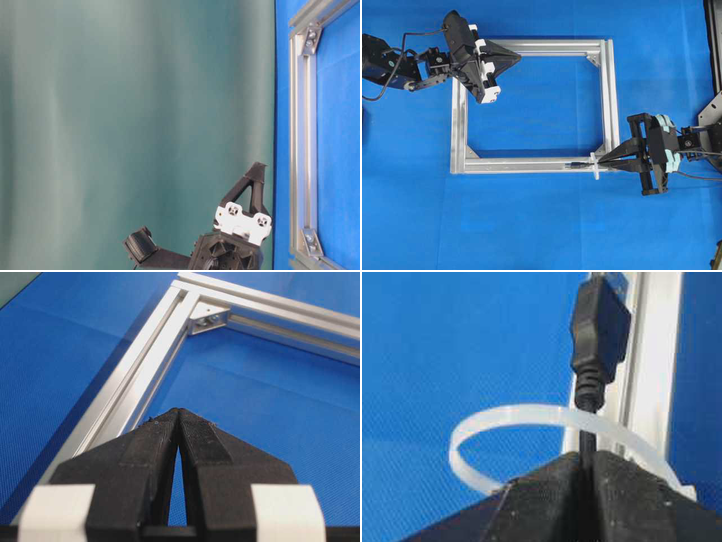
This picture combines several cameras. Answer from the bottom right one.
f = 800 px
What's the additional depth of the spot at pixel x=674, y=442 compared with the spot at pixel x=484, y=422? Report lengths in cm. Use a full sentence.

The depth gap between the spot at pixel x=484, y=422 and the farther spot at pixel x=674, y=442 is 8.1 cm.

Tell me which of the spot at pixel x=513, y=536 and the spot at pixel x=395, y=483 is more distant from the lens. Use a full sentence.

In this photo, of the spot at pixel x=513, y=536 and the spot at pixel x=395, y=483, the more distant one is the spot at pixel x=395, y=483.

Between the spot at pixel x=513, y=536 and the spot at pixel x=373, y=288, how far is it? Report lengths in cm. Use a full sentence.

The distance from the spot at pixel x=373, y=288 to the spot at pixel x=513, y=536 is 20.3 cm.

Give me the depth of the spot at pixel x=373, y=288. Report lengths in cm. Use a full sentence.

Relative to the camera, the spot at pixel x=373, y=288 sits at a depth of 28.5 cm.

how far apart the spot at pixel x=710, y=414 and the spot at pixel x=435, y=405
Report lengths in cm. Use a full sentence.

Measured in 3D, the distance from the spot at pixel x=710, y=414 to the spot at pixel x=435, y=405 is 8.8 cm.

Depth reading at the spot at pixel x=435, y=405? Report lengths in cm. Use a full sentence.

From the viewpoint of this photo, the spot at pixel x=435, y=405 is 26.0 cm away.

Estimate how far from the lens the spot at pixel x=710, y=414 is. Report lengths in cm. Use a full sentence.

Measured from the camera, the spot at pixel x=710, y=414 is 25.2 cm away.

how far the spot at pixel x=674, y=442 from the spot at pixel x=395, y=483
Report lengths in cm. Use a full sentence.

The 3D distance between the spot at pixel x=674, y=442 and the spot at pixel x=395, y=483 comes to 8.7 cm.

